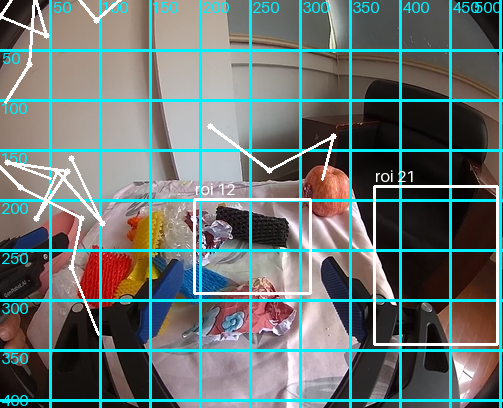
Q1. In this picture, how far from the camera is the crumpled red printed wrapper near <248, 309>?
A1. approximately 14.8 cm

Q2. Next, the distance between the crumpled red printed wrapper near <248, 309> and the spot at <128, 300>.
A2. approximately 10.7 cm

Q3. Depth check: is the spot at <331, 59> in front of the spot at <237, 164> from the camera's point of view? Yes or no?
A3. no

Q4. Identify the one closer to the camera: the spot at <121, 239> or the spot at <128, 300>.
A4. the spot at <128, 300>

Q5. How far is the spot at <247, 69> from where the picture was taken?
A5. approximately 82.4 cm

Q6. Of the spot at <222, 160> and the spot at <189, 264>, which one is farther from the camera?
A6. the spot at <222, 160>

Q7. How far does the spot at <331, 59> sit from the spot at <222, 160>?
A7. approximately 112.8 cm

